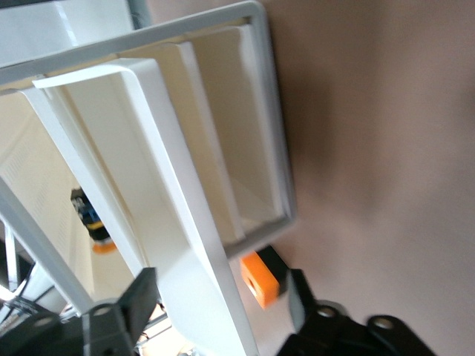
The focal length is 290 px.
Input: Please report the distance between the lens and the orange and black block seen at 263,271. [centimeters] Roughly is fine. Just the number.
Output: 51
